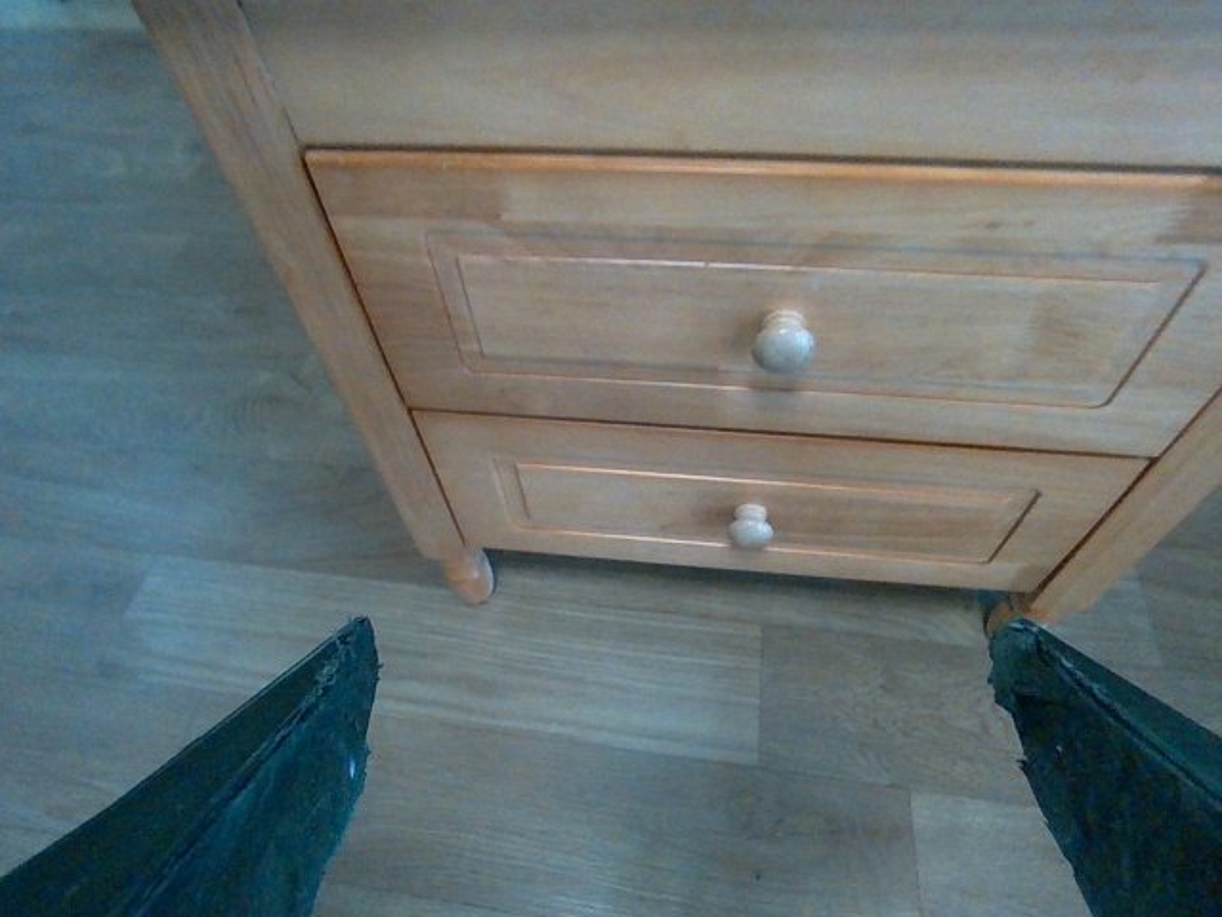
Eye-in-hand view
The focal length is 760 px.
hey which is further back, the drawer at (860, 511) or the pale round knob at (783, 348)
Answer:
The drawer.
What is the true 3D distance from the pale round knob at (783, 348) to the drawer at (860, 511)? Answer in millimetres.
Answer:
Roughly 160mm.
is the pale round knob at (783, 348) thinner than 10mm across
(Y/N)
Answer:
N.
